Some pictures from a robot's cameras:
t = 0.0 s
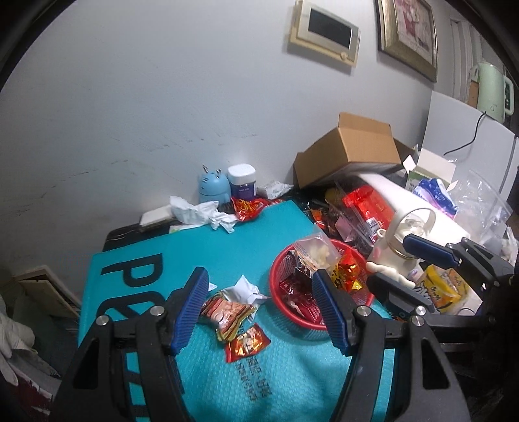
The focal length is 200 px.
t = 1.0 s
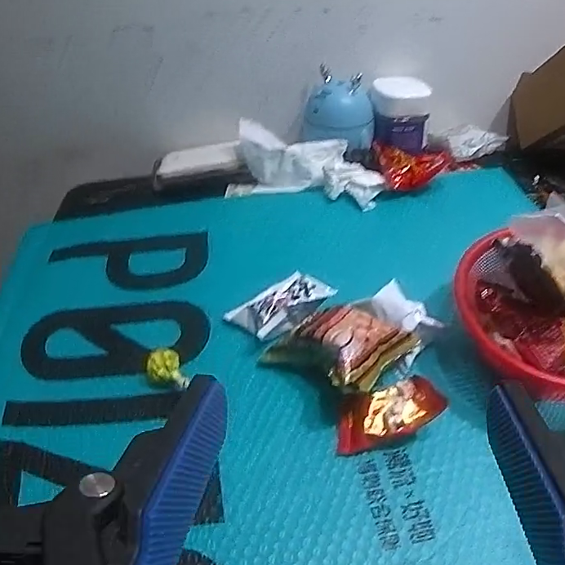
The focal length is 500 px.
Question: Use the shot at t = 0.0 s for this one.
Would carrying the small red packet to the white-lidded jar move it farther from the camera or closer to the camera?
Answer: farther

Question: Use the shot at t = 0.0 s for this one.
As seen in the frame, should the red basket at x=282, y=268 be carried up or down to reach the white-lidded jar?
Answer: up

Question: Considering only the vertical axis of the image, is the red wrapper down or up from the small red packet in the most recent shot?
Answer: up

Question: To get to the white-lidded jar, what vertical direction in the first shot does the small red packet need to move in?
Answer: up

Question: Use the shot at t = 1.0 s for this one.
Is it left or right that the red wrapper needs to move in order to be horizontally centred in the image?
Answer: left

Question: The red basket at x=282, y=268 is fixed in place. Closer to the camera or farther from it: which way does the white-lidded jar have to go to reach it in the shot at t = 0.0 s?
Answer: closer

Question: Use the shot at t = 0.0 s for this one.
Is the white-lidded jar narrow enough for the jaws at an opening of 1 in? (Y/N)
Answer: N.

